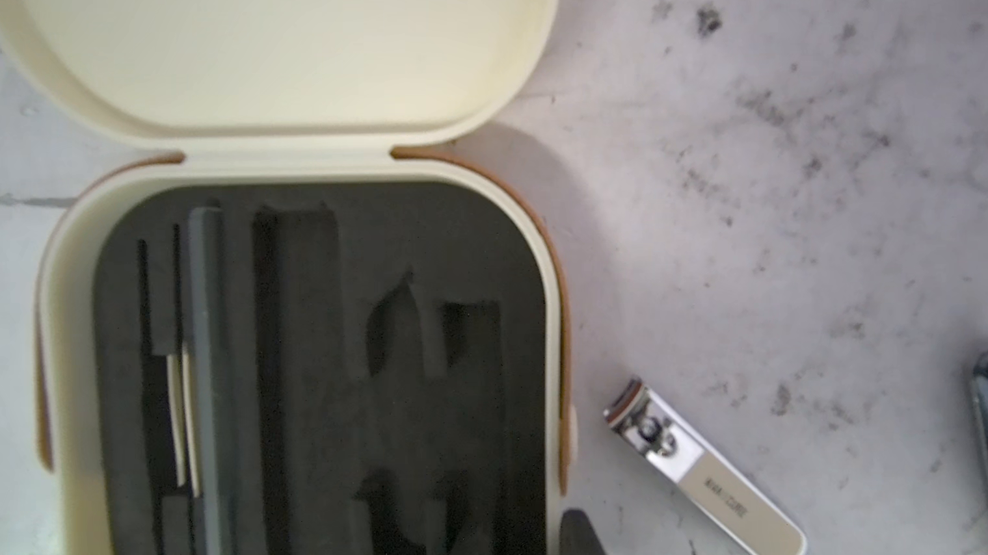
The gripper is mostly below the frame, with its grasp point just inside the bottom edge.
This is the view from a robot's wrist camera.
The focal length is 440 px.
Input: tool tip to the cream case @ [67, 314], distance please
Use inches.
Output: Something like 4.1 in.
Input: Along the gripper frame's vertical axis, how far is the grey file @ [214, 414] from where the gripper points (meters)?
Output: Move the gripper 0.024 m up.
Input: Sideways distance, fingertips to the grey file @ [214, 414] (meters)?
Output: From here, 0.066 m to the left.
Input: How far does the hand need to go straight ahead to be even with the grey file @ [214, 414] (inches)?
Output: Around 0.4 in to go.
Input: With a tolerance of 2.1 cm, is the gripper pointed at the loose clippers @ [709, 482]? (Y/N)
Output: N.
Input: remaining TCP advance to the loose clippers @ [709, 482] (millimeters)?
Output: About 7 mm.
